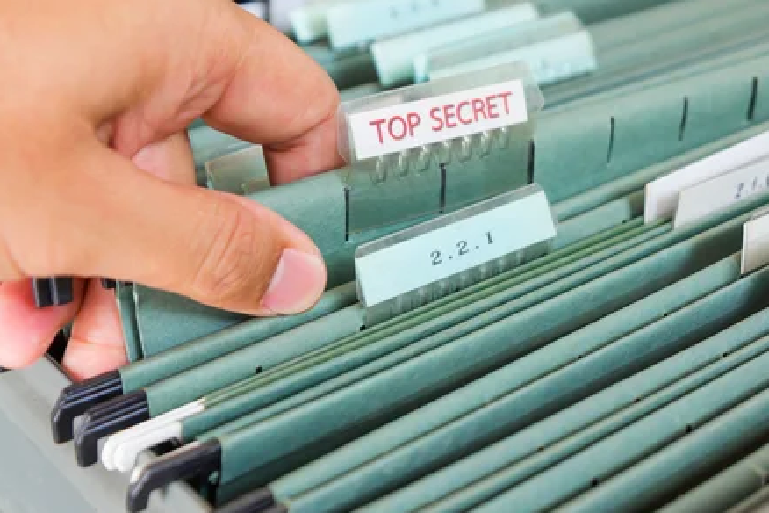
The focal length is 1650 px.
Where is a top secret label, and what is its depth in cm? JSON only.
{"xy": [438, 120], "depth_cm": 42.0}
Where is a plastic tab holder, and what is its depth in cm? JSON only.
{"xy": [438, 144], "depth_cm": 42.6}
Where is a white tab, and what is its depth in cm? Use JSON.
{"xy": [453, 246], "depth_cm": 41.9}
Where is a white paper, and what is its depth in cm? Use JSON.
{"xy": [748, 181], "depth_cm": 45.4}
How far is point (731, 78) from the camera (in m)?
0.493
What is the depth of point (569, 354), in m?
0.402
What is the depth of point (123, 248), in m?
0.368
